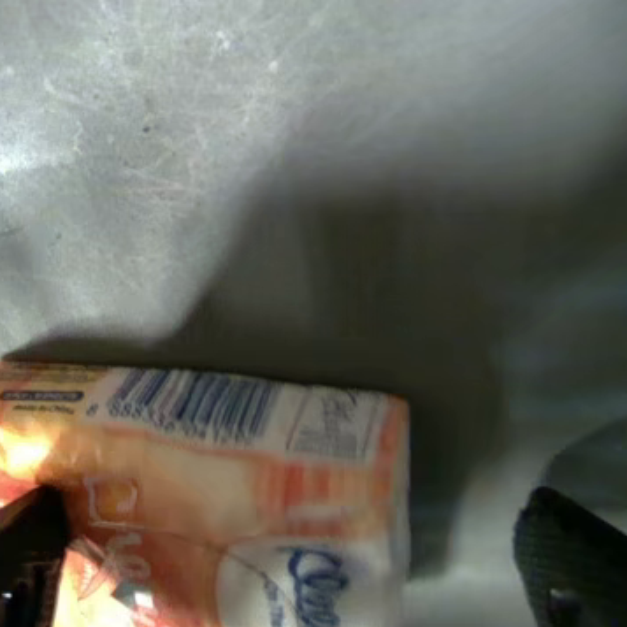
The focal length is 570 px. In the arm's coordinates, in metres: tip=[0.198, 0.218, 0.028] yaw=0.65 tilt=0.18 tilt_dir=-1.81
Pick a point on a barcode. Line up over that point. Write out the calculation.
Barcode: at (208, 406)
Where the gripper would land: (282, 518)
Gap right in the image ≈ -0.011 m
Gap up in the image ≈ 0.021 m
Image right, in the arm's axes = (cos(yaw), sin(yaw)) = (cos(0.65), sin(0.65)) = (0.796, 0.605)
Image up, in the arm's axes = (-sin(yaw), cos(yaw)) = (-0.605, 0.796)
Move = gap right · image right + gap up · image up = -0.011 · (0.796, 0.605) + 0.021 · (-0.605, 0.796) = (-0.021, 0.010) m
New position = tip + move = (0.198, 0.218) + (-0.021, 0.010) = (0.177, 0.228) m
Distance to move = √((-0.021)² + 0.010²) = 0.023 m
Lined up before the move (within 0.02 m)? 0.023 ≥ 0.02, so no
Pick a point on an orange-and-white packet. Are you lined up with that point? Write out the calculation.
Orange-and-white packet: at (227, 475)
Where the gripper would land: (282, 518)
Gap right in the image ≈ -0.006 m
Gap up in the image ≈ 0.018 m
Image right, in the arm's axes = (cos(yaw), sin(yaw)) = (cos(0.65), sin(0.65)) = (0.796, 0.605)
Image up, in the arm's axes = (-sin(yaw), cos(yaw)) = (-0.605, 0.796)
Move = gap right · image right + gap up · image up = -0.006 · (0.796, 0.605) + 0.018 · (-0.605, 0.796) = (-0.016, 0.011) m
New position = tip + move = (0.198, 0.218) + (-0.016, 0.011) = (0.182, 0.229) m
Distance to move = √((-0.016)² + 0.011²) = 0.019 m
Lined up (within 0.02 m)? 0.019 < 0.02, so yes
